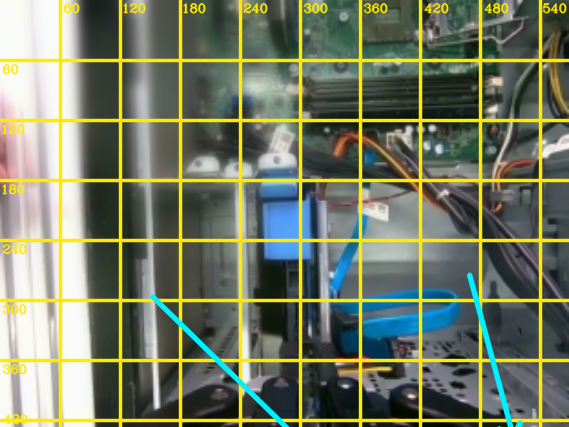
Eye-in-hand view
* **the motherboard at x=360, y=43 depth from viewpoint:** 0.304 m
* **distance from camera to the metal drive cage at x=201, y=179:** 0.185 m
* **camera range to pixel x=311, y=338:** 0.173 m
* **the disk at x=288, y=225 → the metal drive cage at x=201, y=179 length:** 0.051 m
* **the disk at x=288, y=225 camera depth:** 0.169 m
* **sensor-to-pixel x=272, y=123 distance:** 0.308 m
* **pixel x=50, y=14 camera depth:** 0.339 m
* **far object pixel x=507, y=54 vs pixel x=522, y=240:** pixel x=507, y=54
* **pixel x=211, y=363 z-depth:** 0.235 m
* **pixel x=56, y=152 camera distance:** 0.341 m
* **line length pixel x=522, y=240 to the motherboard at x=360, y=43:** 0.193 m
